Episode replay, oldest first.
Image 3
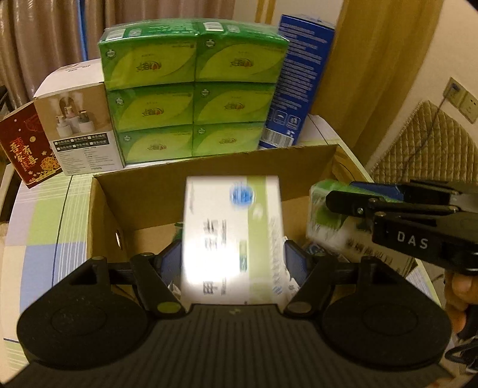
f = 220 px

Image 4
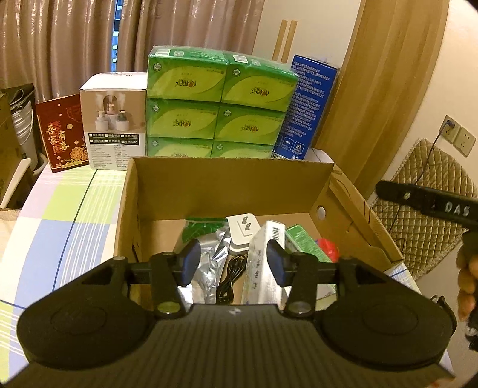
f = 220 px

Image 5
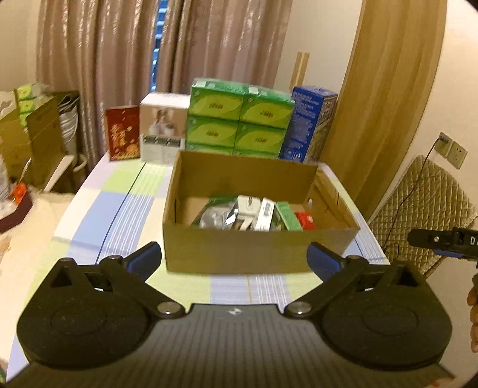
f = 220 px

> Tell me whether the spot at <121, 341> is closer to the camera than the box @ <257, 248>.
Yes.
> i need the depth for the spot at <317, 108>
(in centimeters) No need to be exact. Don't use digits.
Fifty-three centimetres.
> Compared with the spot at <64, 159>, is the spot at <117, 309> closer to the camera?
Yes.
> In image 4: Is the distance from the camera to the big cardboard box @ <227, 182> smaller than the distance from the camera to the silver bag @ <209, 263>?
No.
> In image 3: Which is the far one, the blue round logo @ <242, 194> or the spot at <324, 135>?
The spot at <324, 135>.
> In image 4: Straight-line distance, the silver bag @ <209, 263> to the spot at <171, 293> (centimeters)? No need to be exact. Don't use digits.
Twenty-three centimetres.
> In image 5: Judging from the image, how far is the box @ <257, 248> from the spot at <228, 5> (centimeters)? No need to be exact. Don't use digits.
One hundred forty-three centimetres.
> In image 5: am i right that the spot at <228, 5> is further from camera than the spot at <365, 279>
Yes.
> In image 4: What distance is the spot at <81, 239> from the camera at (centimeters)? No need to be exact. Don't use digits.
Twenty-nine centimetres.
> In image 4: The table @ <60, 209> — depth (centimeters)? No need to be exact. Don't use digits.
Thirty-two centimetres.
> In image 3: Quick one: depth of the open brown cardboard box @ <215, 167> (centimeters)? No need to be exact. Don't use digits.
Twenty-six centimetres.
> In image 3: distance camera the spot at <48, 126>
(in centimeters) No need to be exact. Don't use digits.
Twenty-five centimetres.
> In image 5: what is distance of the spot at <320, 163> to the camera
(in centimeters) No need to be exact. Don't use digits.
Eighty-one centimetres.
